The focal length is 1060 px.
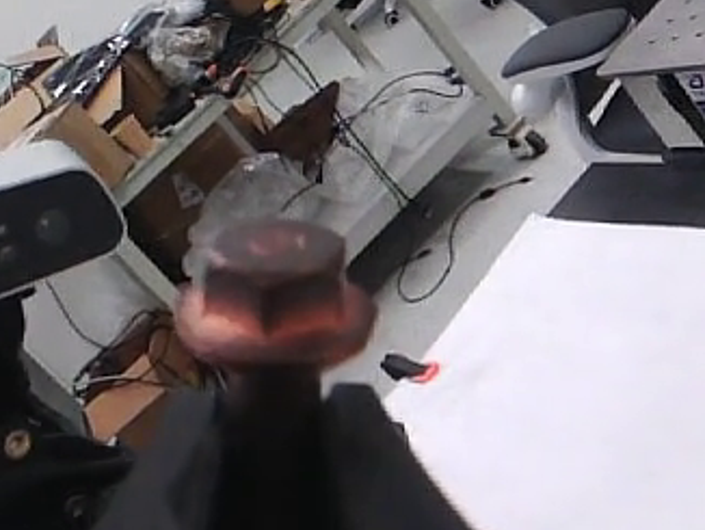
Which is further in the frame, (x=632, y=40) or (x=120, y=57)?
(x=120, y=57)

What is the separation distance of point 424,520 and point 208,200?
9.648 ft

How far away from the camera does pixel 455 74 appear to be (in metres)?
2.766

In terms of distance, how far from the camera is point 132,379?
103.33 inches

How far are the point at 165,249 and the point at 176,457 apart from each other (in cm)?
288.7

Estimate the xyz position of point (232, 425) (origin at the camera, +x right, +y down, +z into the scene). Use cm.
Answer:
(-1.2, 1.6, 10.5)

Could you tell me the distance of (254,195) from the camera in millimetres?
2890

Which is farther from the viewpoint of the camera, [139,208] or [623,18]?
[139,208]

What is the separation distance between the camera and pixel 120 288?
9.293 ft

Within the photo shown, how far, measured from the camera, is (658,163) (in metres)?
0.840

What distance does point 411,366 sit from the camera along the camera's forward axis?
2.735ft

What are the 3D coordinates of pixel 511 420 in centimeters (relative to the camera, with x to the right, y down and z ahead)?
(10.1, 9.9, 70.7)

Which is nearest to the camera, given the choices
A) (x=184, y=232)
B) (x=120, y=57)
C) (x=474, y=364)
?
(x=474, y=364)

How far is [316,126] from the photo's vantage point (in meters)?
2.975

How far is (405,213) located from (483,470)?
2245mm

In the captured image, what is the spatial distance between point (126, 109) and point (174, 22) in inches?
10.18

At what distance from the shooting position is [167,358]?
2623 millimetres

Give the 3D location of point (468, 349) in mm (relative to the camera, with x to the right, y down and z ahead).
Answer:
(85, 61, 802)

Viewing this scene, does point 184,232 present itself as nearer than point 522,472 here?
No

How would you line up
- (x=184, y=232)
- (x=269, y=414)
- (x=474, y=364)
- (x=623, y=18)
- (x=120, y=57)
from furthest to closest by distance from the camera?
(x=184, y=232) > (x=120, y=57) > (x=623, y=18) > (x=474, y=364) > (x=269, y=414)

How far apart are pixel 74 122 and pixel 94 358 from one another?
73.1 cm

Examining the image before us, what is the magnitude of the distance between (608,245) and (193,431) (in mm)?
711

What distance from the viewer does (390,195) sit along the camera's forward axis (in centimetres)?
261.0
